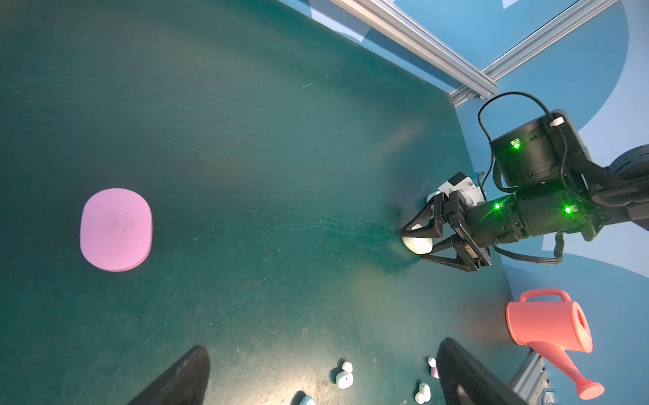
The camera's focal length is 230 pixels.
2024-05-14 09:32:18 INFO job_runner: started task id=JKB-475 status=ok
Has the pink case located at x=116, y=230 got more than 0.07 metres of space between it and the camera? (yes/no)
yes
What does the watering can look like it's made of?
It looks like it is made of plastic.
How far off is the point at x=103, y=379 from the pink case located at x=116, y=230 (metres)?
0.102 metres
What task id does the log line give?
The task id is JKB-475.
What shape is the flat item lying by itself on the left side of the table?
It is a rounded square, slightly taller than it is wide.
Depth estimate for the point at x=352, y=143, please. Use metres.
0.375 metres
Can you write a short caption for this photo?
A black robot gripper holds a small white object over a dark green table, with a watering can off to the side.
